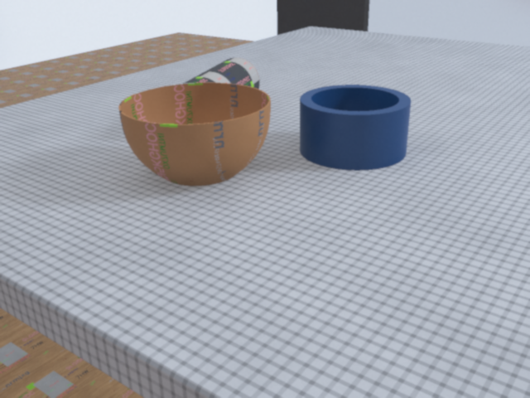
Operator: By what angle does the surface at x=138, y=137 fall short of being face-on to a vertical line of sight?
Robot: About 85 deg
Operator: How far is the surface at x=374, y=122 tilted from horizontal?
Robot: About 90 deg
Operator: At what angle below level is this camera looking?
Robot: About 26 deg
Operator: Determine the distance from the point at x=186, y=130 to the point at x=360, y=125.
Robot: About 14.3 cm
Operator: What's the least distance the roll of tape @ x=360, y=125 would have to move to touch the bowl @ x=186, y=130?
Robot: About 3.2 cm
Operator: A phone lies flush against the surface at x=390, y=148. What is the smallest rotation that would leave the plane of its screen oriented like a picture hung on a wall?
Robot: About 0 deg
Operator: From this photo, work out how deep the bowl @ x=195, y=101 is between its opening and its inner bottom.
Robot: About 5.4 cm
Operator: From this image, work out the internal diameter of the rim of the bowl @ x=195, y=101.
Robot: About 11.8 cm
